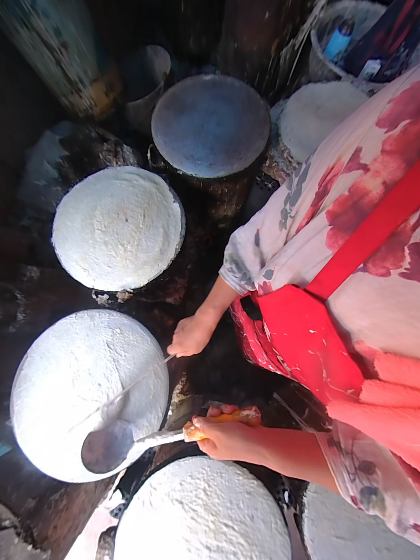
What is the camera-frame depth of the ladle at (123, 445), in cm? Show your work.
Opposite edges: (81, 461), (256, 406)
Physical size across the line of sight: about 35.0 cm
Size in pixels = sqrt((256 - 81)^2 + (461 - 406)^2) = 183 px
Focal length: about 190 px
Depth = focal length * physical size / size in pixels = 190 * 35.0 / 183 = 36.3 cm
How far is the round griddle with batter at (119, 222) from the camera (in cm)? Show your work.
Opposite edges: (52, 227), (185, 227)
Physical size across the line of sight: about 38.6 cm
Size in pixels = 185 - 52 = 133 px
Depth = focal length * physical size / size in pixels = 190 * 38.6 / 133 = 55.1 cm
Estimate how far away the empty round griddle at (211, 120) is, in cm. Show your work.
Opposite edges: (151, 126), (270, 126)
Physical size across the line of sight: about 39.1 cm
Size in pixels = 270 - 151 = 119 px
Depth = focal length * physical size / size in pixels = 190 * 39.1 / 119 = 62.4 cm
